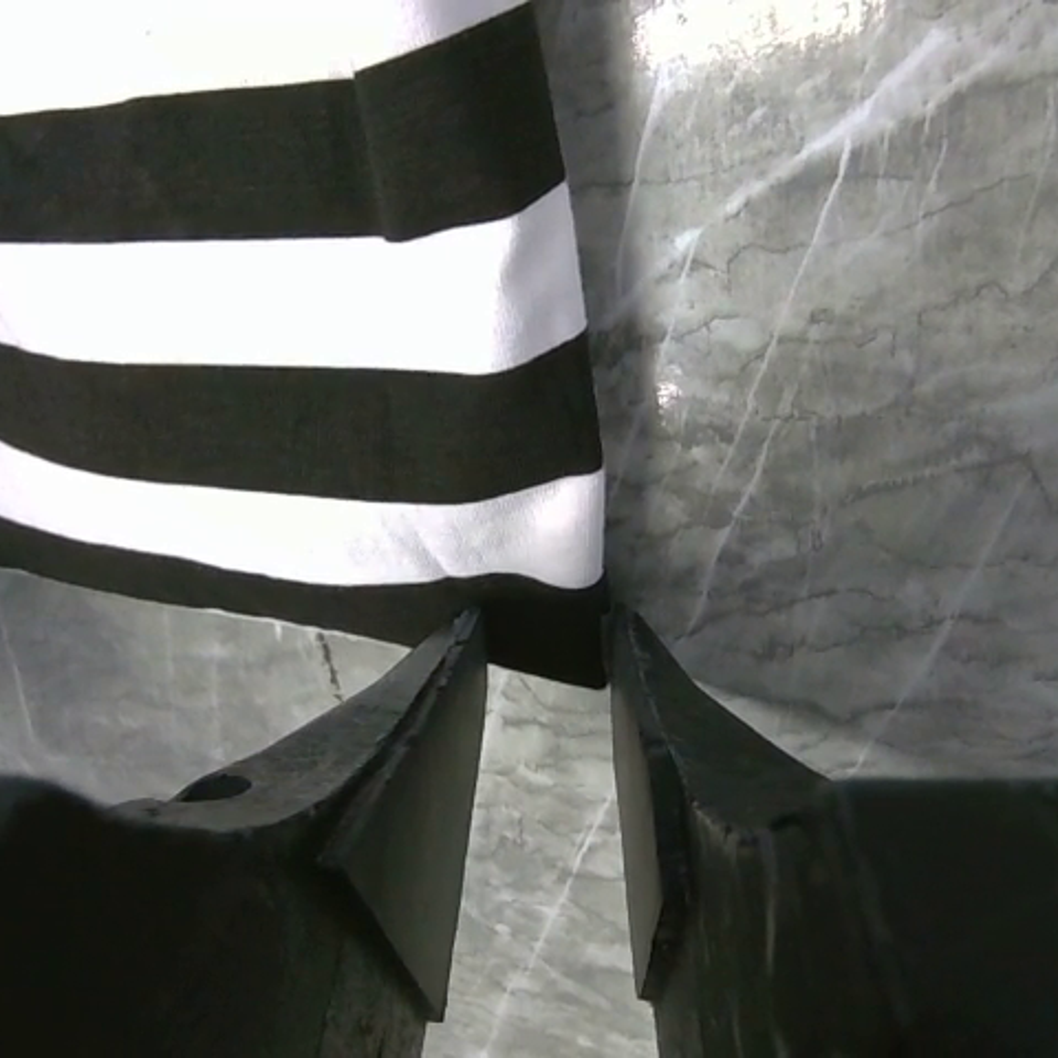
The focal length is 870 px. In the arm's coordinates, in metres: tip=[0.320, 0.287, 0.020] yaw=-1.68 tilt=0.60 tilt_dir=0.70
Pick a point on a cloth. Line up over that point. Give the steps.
Cloth: at (219, 307)
Where the gripper would land: (546, 632)
Gap right in the image ≈ -0.052 m
Gap up in the image ≈ 0.053 m
Image right, in the arm's axes = (cos(yaw), sin(yaw)) = (cos(-1.68), sin(-1.68)) = (-0.109, -0.994)
Image up, in the arm's axes = (-sin(yaw), cos(yaw)) = (0.994, -0.109)
Move = gap right · image right + gap up · image up = -0.052 · (-0.109, -0.994) + 0.053 · (0.994, -0.109) = (0.058, 0.046) m
New position = tip + move = (0.320, 0.287) + (0.058, 0.046) = (0.378, 0.333) m
Length of the move = √(0.058² + 0.046²) = 0.074 m
Lined up before the move (within 0.02 m)? 0.074 ≥ 0.02, so no
